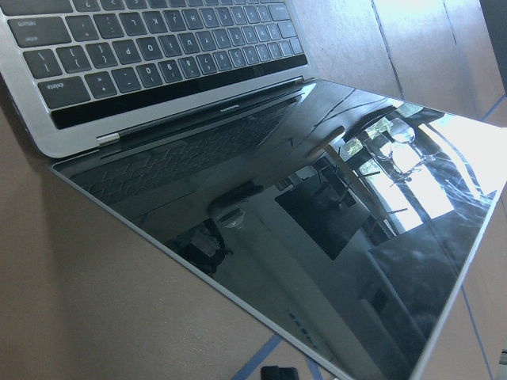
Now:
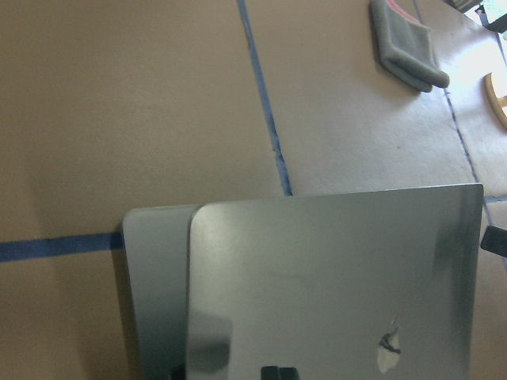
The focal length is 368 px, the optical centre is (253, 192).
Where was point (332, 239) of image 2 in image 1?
out of view
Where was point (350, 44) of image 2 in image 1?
out of view
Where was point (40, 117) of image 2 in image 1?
out of view
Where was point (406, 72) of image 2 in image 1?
out of view
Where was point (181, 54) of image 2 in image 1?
out of view
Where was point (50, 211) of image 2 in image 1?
out of view
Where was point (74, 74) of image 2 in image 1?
out of view
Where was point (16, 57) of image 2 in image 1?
out of view
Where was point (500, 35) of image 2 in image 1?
out of view
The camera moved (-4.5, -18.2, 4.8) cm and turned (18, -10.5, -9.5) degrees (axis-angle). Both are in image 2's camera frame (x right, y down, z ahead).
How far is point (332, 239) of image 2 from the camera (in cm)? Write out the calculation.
In image 1: out of view, so can't triangulate
Estimated depth ≈ 23.8 cm
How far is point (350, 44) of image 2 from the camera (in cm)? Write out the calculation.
In image 1: out of view, so can't triangulate
Estimated depth ≈ 45.1 cm
